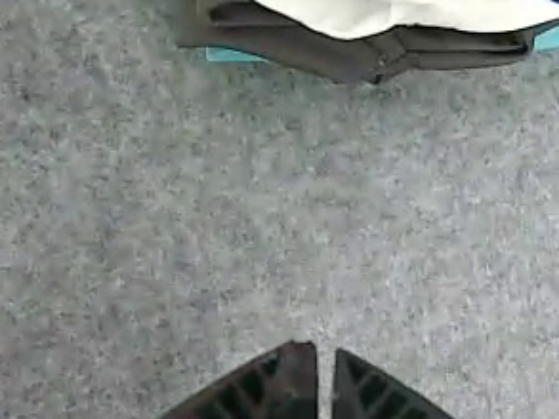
| viewer distance to the surface at 495,267 | 28 cm |
| the surface at 384,320 z-depth | 28 cm |
| depth of the surface at 426,292 | 28 cm |
| camera depth of the surface at 376,185 | 27 cm |
| sensor-to-surface at 84,88 distance | 26 cm |
| camera depth of the surface at 527,368 | 29 cm |
| the surface at 527,368 distance from the surface at 84,88 | 17 cm |
